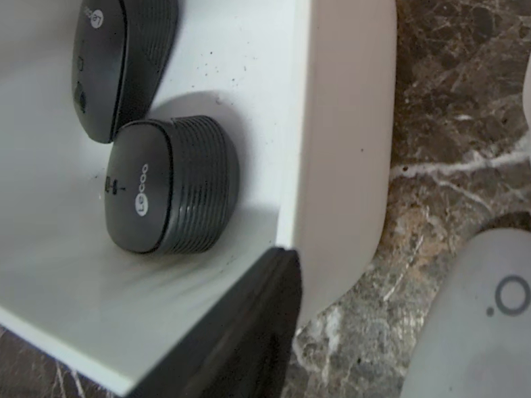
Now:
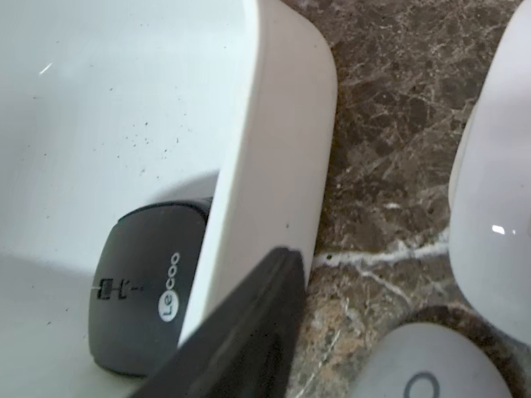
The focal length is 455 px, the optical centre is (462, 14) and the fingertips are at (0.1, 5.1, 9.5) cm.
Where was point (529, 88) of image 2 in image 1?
out of view
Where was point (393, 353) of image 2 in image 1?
[479, 257]
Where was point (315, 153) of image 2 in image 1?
[381, 71]
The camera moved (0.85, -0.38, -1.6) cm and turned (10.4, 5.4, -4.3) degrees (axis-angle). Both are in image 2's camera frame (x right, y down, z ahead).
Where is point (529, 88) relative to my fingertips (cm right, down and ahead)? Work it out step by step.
Same point in image 1: out of view, so can't triangulate
Depth by eye ≈ 14.7 cm
Right of the camera ≈ 2.2 cm
Down from the camera ≈ 2.2 cm
From the fingertips = (right, down, depth) - fingertips = (2.2, 2.2, 14.7) - (0.1, 5.1, 9.5) = (2.1, -2.9, 5.2) cm
Is that point where the fingertips would close? no
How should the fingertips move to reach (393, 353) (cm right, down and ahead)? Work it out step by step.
Same point in image 1: (479, 257)
Lens distortion: small, but non-square pixels can throw off triangulation
Depth by eye ≈ 15.0 cm
Right of the camera ≈ -2.3 cm
Down from the camera ≈ 10.4 cm
From the fingertips = (right, down, depth) - fingertips = (-2.3, 10.4, 15.0) - (0.1, 5.1, 9.5) = (-2.4, 5.3, 5.5) cm
Is that point where the fingertips would close? no
